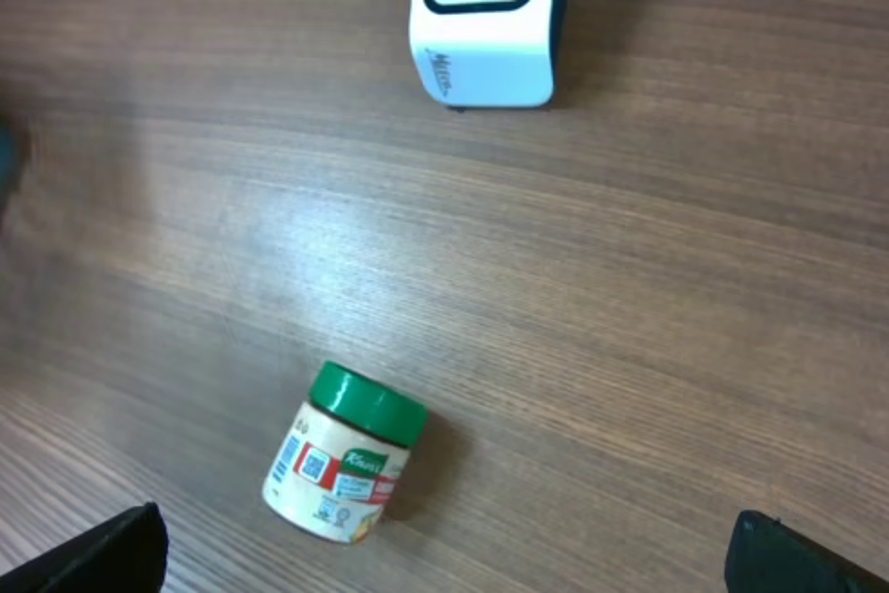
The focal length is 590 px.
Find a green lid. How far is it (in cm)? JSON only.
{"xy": [349, 396], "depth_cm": 30.2}
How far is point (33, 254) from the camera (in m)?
0.509
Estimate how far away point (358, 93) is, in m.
0.443
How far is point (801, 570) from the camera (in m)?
0.076
